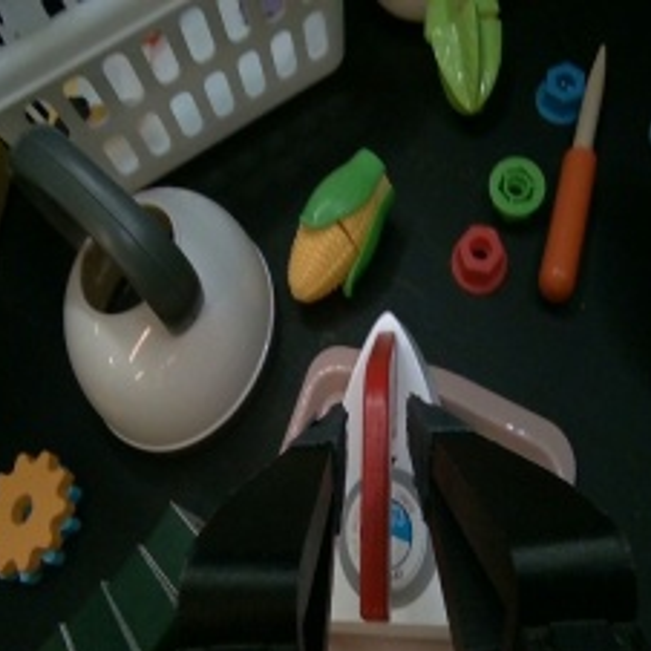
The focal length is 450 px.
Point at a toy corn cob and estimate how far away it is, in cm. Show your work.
Pixel: (338, 237)
Opposite edges: (304, 215), (375, 240)
Apparent size = sqrt((375 - 304)^2 + (240 - 215)^2) = 75 px
Actual size ≈ 4.2 cm
Depth = focal length * actual size / apparent size = 450 * 4.2 / 75 = 25.2 cm
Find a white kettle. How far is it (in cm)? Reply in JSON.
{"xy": [171, 303], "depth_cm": 20.5}
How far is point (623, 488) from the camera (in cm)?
22.3
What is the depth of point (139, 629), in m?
0.21
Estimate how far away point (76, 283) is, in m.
0.24
